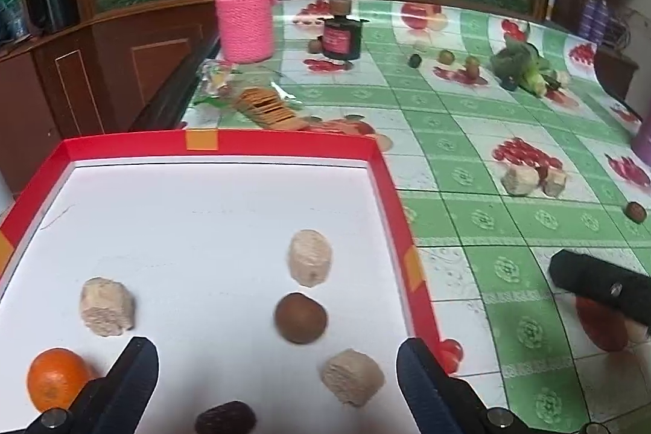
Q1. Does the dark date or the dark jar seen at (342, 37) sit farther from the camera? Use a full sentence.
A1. Depth comparison of the dark date and the dark jar seen at (342, 37): the farther is the dark jar.

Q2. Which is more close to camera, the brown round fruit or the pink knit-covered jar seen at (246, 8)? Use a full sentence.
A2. Comparing the brown round fruit with the pink knit-covered jar seen at (246, 8), the nearer to the camera is the brown round fruit.

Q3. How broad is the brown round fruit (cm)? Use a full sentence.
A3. To fit around the brown round fruit, the fingers should spread 2.7 cm.

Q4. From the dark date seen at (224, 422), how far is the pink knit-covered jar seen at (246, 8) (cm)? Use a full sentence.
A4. The dark date and the pink knit-covered jar seen at (246, 8) sit about 46.9 cm from each other.

